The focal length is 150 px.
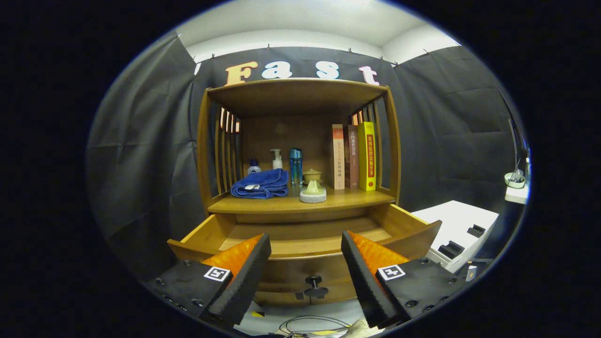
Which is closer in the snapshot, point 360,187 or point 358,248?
point 358,248

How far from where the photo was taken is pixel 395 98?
3.329ft

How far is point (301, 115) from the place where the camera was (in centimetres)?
67.7

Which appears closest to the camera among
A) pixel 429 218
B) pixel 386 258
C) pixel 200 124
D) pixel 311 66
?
pixel 386 258

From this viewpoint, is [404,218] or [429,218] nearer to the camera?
[404,218]

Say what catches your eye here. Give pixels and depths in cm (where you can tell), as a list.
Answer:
- dark round knob (312, 280)
- tall blue bottle (295, 166): 65.6 cm
- wooden cabinet (300, 141): 69.8 cm
- folded blue towel (260, 184): 47.7 cm
- white pump bottle (276, 159): 66.4 cm
- small bottle (254, 166): 65.4 cm

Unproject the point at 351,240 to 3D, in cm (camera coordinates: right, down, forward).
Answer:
(4.2, 6.6, 12.0)

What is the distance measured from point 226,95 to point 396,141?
53.6cm

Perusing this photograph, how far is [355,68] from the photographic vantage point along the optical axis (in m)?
1.00

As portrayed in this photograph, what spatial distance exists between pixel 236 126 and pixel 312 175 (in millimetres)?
423

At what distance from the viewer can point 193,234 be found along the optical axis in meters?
0.24

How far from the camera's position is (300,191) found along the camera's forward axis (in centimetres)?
55.6

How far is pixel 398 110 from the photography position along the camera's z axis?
3.334 ft

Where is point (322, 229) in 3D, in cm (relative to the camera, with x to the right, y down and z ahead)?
(5.8, 20.3, 46.7)

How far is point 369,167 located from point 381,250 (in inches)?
17.66

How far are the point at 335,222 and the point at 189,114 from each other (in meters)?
1.22

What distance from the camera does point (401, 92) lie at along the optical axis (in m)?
1.02

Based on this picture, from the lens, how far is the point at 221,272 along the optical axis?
61 mm
